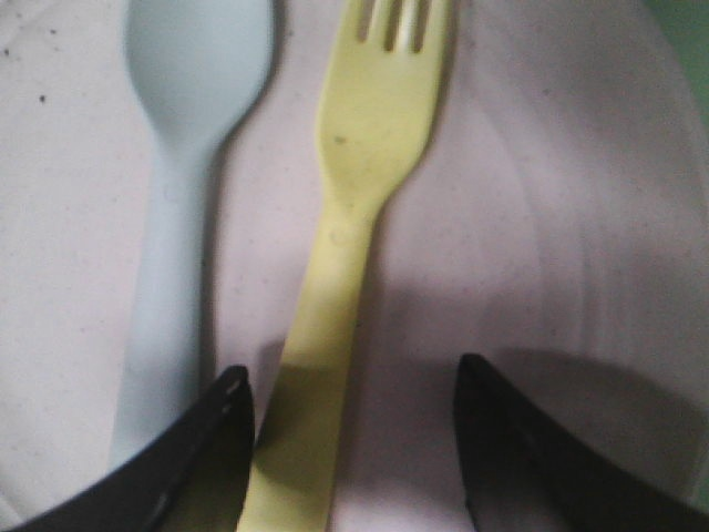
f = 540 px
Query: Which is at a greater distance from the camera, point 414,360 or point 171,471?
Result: Point 414,360
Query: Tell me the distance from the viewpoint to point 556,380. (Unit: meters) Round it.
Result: Approximately 0.12 meters
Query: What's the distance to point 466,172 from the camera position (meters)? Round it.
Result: Approximately 0.12 meters
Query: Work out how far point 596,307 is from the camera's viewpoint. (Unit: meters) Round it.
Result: Approximately 0.12 meters
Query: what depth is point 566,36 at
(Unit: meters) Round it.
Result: Approximately 0.11 meters
